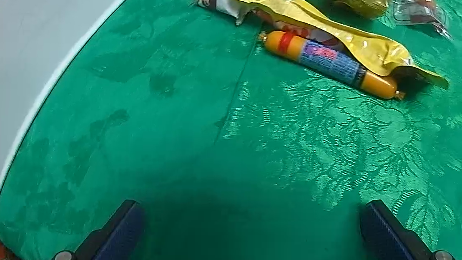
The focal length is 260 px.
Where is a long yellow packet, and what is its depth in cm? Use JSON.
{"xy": [331, 29], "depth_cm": 16.0}
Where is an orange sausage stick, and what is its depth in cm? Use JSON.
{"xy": [331, 64], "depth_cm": 15.4}
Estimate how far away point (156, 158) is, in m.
0.133
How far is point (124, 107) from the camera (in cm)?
15.4
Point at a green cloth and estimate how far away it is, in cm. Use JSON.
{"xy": [206, 133], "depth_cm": 14.1}
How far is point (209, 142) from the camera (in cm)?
13.8
